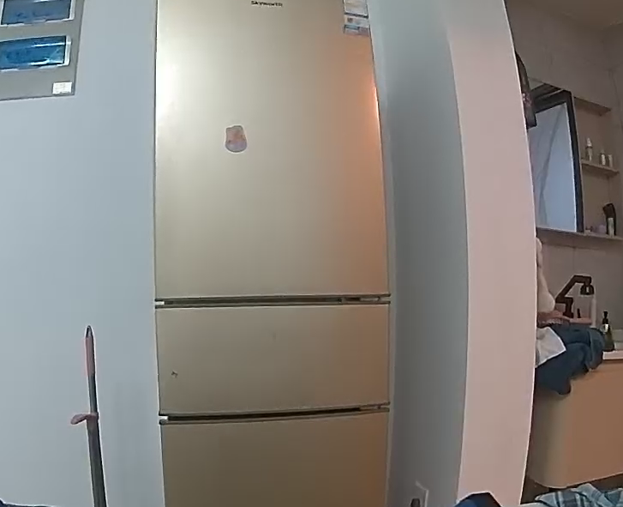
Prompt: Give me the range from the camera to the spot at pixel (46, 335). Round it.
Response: ~1.5 m

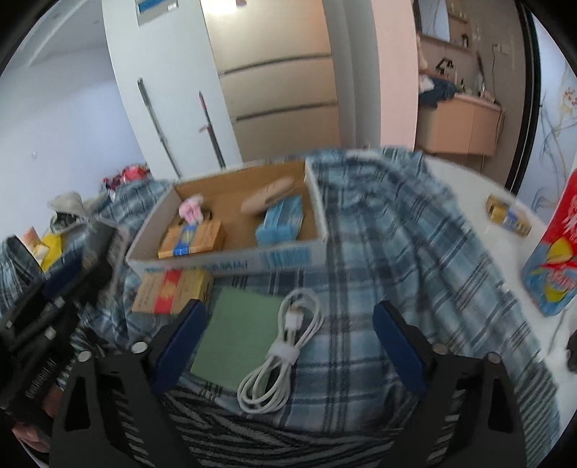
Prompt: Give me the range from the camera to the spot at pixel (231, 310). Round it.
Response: ~0.2 m

